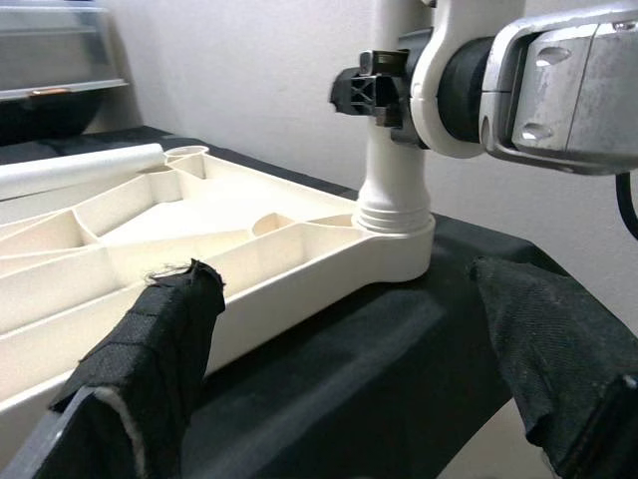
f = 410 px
the point at (520, 107) camera depth = 13.7 centimeters
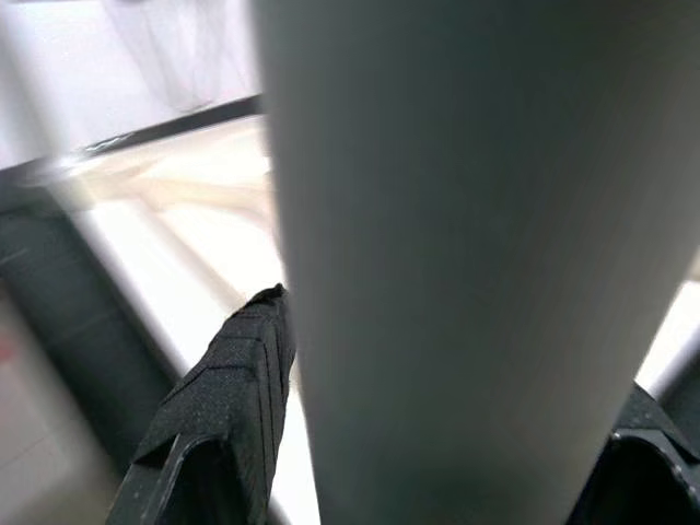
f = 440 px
the leg at (438, 219) camera depth = 4.4 centimeters
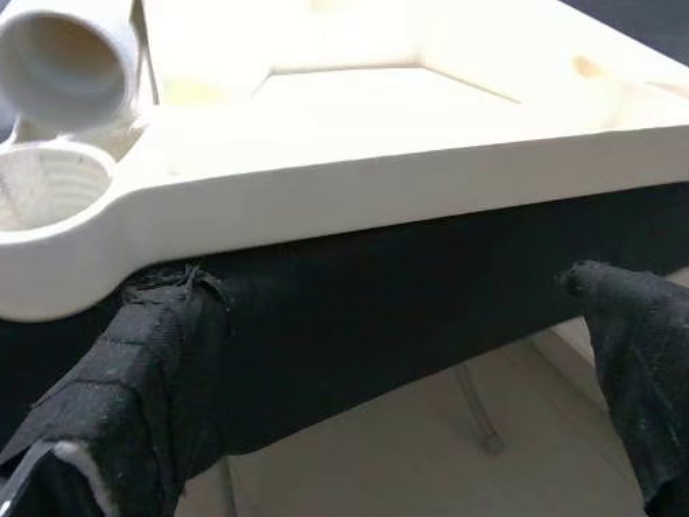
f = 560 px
the empty threaded socket at (18, 187) camera depth = 15.9 centimeters
